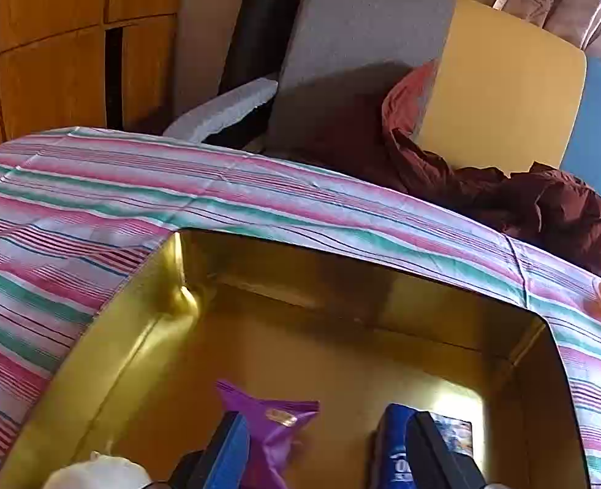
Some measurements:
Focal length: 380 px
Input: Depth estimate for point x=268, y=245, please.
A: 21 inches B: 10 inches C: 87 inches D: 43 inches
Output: B: 10 inches
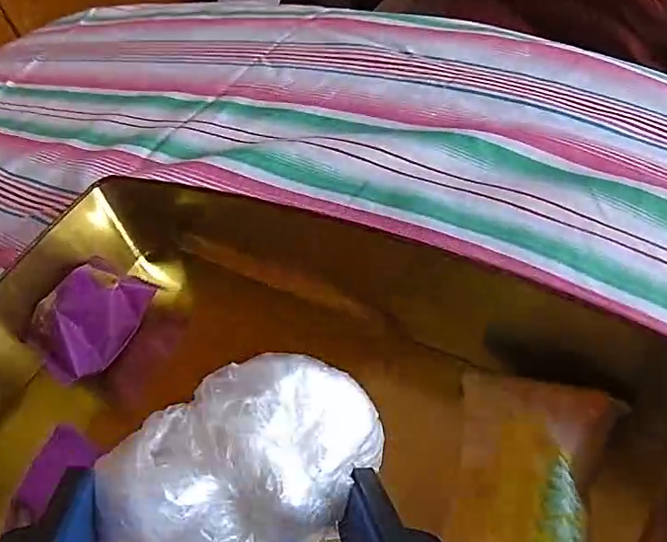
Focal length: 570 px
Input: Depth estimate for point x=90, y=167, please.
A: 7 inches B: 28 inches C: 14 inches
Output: C: 14 inches
